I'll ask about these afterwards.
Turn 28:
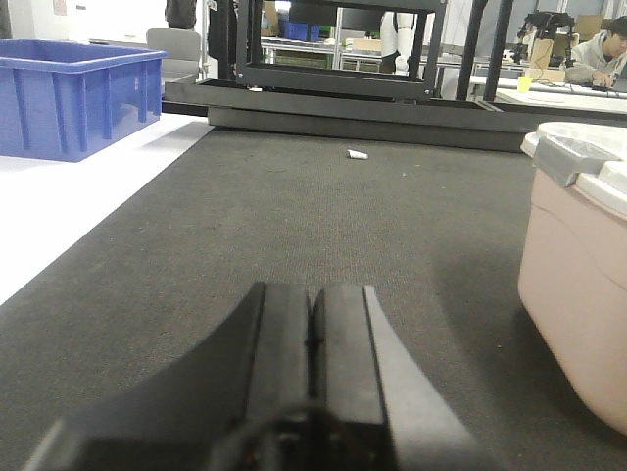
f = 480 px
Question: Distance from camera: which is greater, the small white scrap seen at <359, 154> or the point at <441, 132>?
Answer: the point at <441, 132>

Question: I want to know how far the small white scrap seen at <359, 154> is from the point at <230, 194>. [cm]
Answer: ~33.3 centimeters

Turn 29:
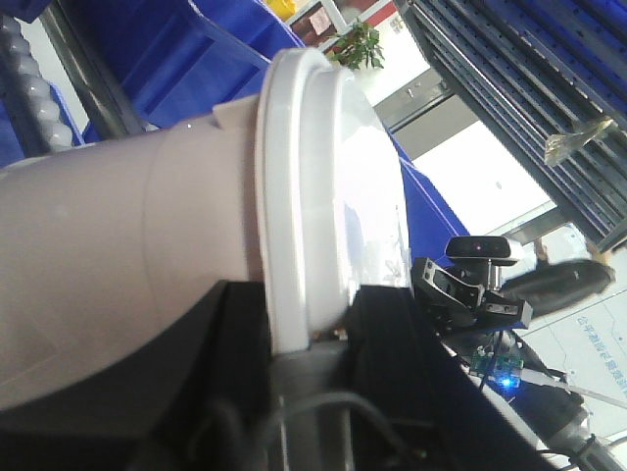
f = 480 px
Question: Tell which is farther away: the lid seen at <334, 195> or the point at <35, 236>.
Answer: the point at <35, 236>

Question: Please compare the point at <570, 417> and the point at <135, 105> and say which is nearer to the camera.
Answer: the point at <570, 417>

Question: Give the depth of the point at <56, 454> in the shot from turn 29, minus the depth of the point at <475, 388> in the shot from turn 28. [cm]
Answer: -27.1 centimeters

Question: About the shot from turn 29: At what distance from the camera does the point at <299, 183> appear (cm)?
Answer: ~10.7 centimeters

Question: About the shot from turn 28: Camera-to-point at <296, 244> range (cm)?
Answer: ~52.3 centimeters

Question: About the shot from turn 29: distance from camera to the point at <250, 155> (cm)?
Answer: ~12.4 centimeters

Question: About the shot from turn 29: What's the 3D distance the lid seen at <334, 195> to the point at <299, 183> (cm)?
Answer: ~0.8 centimeters

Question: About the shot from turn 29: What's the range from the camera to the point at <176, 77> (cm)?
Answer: ~60.0 centimeters

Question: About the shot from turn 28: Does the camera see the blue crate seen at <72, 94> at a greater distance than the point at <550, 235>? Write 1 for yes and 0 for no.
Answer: 1

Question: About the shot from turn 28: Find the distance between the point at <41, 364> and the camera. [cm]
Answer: ~31.4 centimeters

